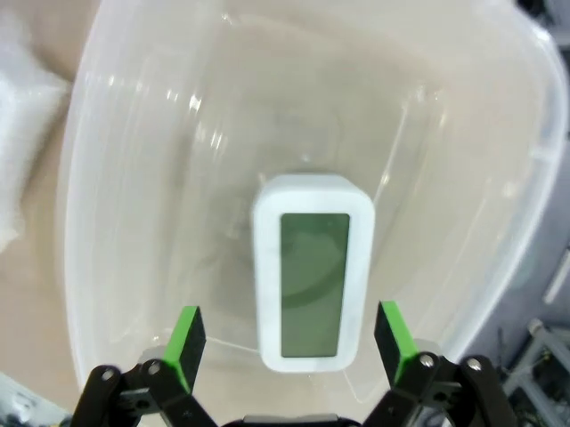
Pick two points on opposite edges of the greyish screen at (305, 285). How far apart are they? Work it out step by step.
True span ~ 4.0 cm
Opposite edges: (280, 285), (344, 285)
Span in the image = 344 - 280 = 64 px
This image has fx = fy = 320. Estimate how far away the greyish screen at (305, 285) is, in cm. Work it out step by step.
Depth = focal length * true span / span in the image = 320 * 4.0 / 64 = 20.0 cm
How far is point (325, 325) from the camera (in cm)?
21.0
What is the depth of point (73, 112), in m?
0.199
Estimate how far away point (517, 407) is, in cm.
136.5
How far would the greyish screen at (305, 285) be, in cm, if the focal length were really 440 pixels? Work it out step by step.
Depth = focal length * true span / span in the image = 440 * 4.0 / 64 = 27.5 cm
